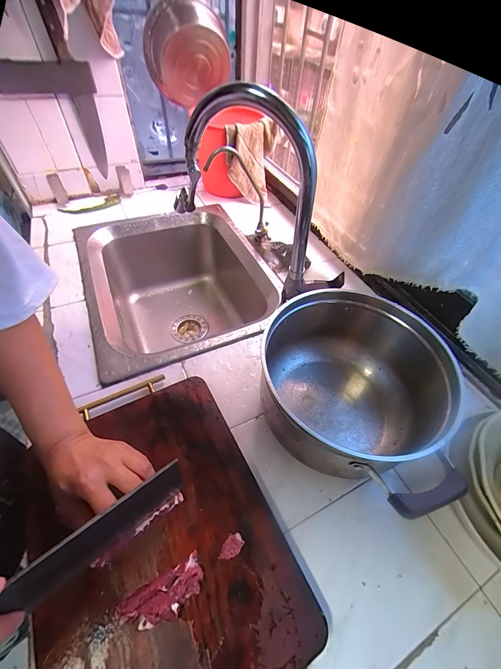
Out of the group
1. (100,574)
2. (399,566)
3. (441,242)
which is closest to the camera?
(100,574)

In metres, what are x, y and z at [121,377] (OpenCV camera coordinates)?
(-0.215, 0.072, 0.478)

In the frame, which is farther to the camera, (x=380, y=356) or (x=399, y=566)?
(x=380, y=356)

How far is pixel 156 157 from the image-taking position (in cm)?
95.3

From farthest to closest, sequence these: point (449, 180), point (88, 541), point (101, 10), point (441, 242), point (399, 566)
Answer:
point (101, 10) > point (441, 242) > point (449, 180) > point (399, 566) > point (88, 541)

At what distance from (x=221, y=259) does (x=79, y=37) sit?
1.769ft

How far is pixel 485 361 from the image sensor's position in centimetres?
43.6

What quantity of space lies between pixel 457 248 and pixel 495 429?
0.292m

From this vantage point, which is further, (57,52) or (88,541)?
(57,52)

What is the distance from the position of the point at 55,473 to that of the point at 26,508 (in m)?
0.349

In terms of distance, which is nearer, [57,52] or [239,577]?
[239,577]

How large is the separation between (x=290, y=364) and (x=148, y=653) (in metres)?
0.380

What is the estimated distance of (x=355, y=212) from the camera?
1.855 ft

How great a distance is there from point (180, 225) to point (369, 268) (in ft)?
1.700

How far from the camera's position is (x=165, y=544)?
323mm

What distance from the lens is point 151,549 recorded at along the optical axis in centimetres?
32.0

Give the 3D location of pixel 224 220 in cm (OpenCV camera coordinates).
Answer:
(-7.0, -31.4, 78.5)

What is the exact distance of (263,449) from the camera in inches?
16.26

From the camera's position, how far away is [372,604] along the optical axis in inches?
12.23

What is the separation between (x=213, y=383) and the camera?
0.481 metres

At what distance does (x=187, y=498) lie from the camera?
0.349 m

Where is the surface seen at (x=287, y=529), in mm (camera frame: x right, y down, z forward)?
(47, 246, 351)

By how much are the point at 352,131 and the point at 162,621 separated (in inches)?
33.01
